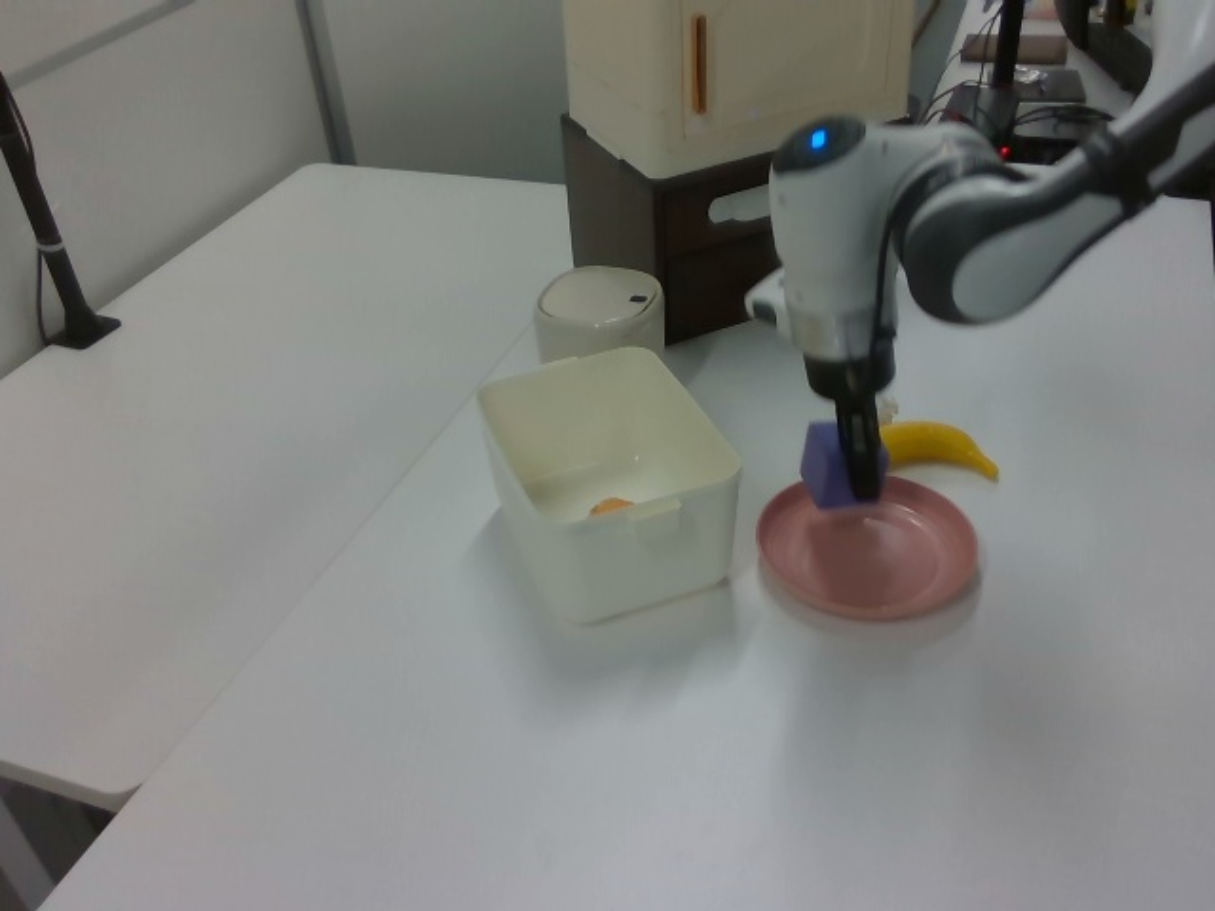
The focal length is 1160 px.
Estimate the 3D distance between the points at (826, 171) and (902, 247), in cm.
7.8
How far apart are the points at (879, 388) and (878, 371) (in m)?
0.019
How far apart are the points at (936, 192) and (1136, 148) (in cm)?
12.8
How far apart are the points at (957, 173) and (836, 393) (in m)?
0.217
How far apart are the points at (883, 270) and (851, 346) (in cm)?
6.4
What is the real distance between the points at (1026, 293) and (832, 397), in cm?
21.0
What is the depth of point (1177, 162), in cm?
76.4
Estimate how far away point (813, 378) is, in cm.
97.0
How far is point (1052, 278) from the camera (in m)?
0.800
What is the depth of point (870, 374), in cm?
94.7
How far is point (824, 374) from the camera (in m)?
0.954
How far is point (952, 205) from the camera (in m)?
0.790
